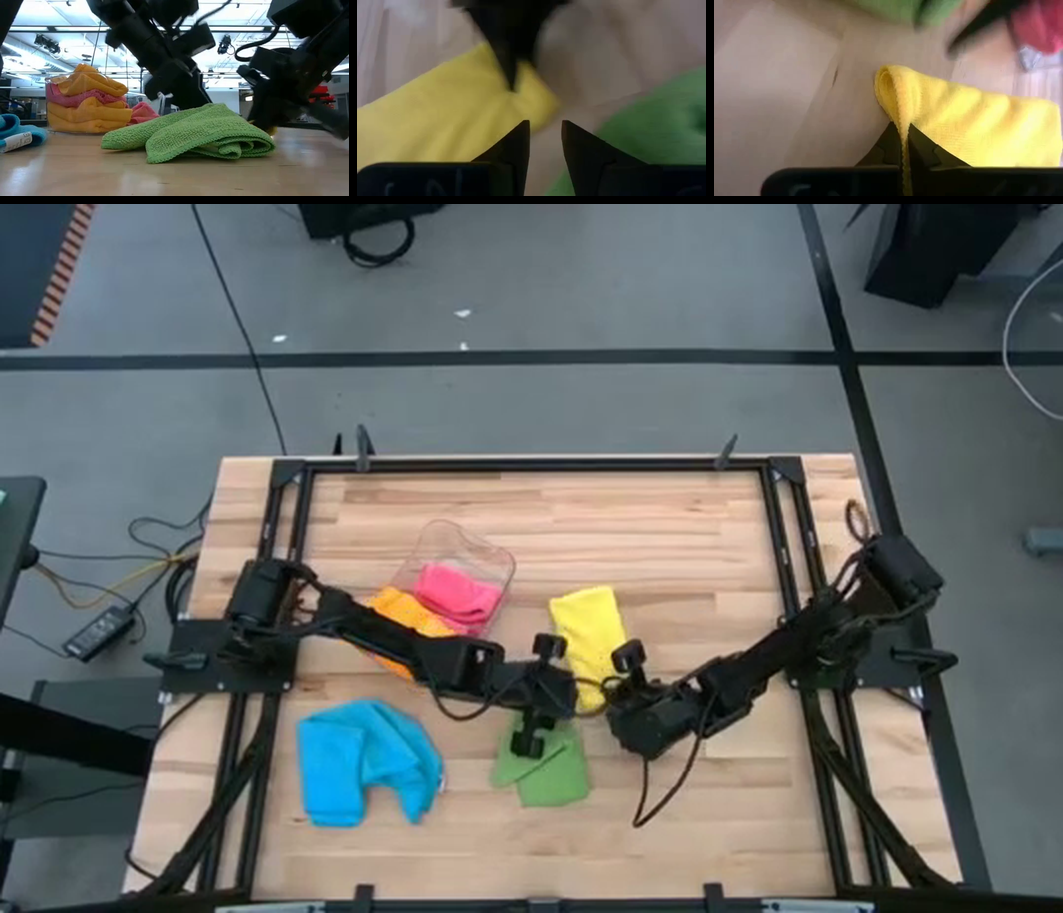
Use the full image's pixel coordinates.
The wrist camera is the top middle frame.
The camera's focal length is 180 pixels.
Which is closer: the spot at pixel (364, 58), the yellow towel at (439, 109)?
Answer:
The yellow towel at (439, 109)
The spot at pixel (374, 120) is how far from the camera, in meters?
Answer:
Approx. 0.168 m
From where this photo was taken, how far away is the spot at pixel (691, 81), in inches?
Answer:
Approx. 4.8 in
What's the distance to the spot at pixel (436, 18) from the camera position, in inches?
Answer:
Approx. 8.5 in
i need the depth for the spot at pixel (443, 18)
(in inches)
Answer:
Approx. 8.4 in
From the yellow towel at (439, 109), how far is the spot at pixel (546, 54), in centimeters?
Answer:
Approx. 10.8 cm
